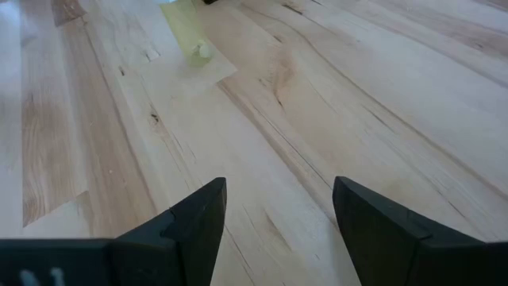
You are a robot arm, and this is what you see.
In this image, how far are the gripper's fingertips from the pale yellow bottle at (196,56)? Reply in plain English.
Distance from the fingertips to the pale yellow bottle at (196,56): 151 millimetres.
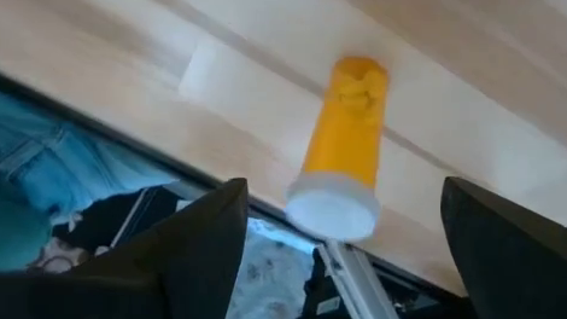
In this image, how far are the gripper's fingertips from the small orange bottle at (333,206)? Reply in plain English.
Distance from the fingertips to the small orange bottle at (333,206): 6 millimetres.
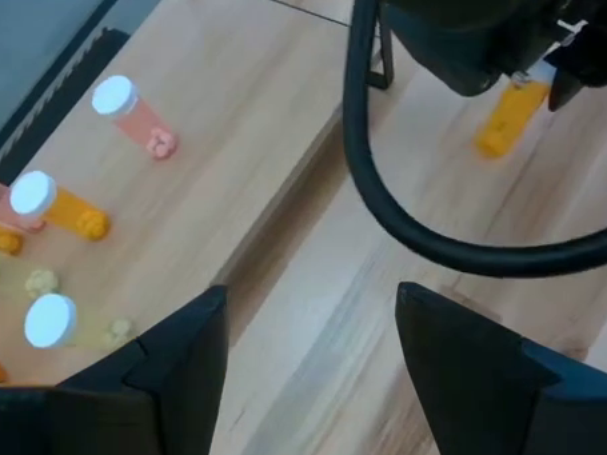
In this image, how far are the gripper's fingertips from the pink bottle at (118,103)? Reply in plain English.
Distance from the fingertips to the pink bottle at (118,103): 198 millimetres.
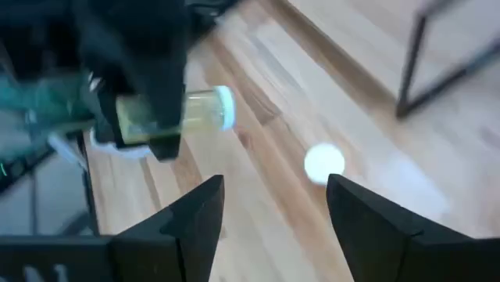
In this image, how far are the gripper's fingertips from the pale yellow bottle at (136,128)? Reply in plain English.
Distance from the fingertips to the pale yellow bottle at (136,128): 83 millimetres.
